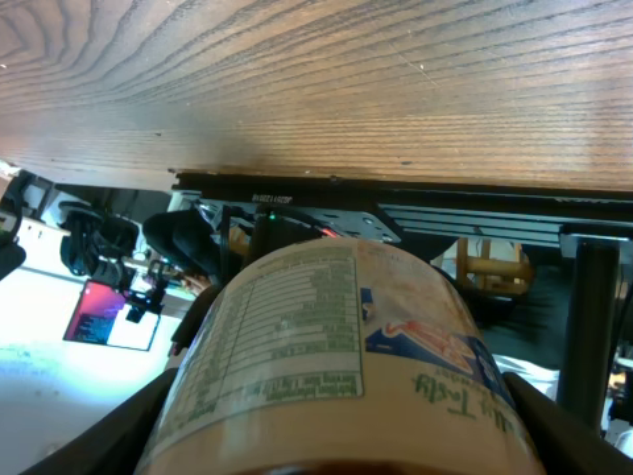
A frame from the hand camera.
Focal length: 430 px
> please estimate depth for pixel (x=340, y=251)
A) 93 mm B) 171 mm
A
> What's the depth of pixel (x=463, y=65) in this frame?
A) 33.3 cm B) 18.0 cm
B
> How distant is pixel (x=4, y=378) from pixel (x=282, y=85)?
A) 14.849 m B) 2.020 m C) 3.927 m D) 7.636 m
C
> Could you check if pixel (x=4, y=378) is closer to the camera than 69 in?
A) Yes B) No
B
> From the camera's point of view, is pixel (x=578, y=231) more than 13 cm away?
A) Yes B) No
A
